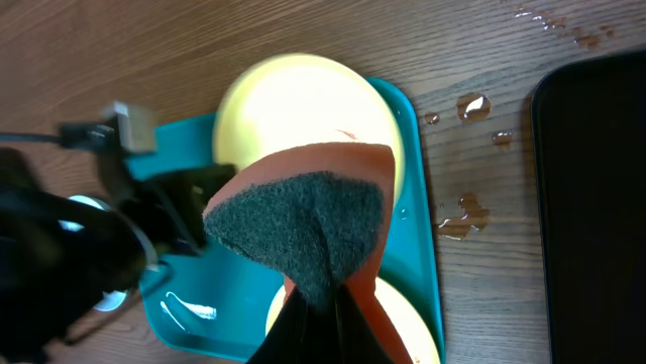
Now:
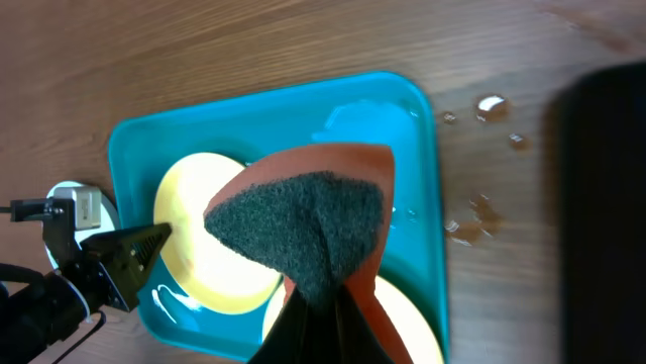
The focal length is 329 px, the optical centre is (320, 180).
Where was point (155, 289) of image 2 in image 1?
[163, 298]
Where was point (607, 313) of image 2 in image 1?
[594, 302]
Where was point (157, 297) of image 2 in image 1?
[165, 305]
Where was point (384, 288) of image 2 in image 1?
[382, 288]
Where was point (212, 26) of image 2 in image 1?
[206, 41]
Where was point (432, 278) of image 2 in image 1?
[426, 275]
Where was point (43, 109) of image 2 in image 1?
[52, 128]
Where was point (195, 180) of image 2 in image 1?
hidden
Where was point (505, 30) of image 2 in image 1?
[481, 32]
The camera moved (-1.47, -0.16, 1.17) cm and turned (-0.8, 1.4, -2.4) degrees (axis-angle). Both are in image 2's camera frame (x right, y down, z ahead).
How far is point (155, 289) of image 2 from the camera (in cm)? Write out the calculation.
Same point in image 1: (163, 298)
Lens distortion: small
Without the rotation = (163, 298) rotated by (0.8, -1.4, 2.4) degrees = (149, 287)
Disparity in x = 149 - 155 = -6 px, too small to triangulate
Estimated depth ~ 45.5 cm
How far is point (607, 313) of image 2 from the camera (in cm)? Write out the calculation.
Same point in image 1: (594, 302)
Lens distortion: small
Without the rotation = (594, 302) rotated by (0.8, -1.4, 2.4) degrees = (574, 305)
Disparity in x = 574 - 607 = -33 px
Pixels from centre = 574 - 320 = 254 px
Depth = (focal length * move right - pixels from centre * move ahead) / disparity = (329 * (-1.47) - 254 * 1.17) / (-33) = (-483.63 - 297.18) / (-33) = -780.81 / (-33) = 23.7 cm
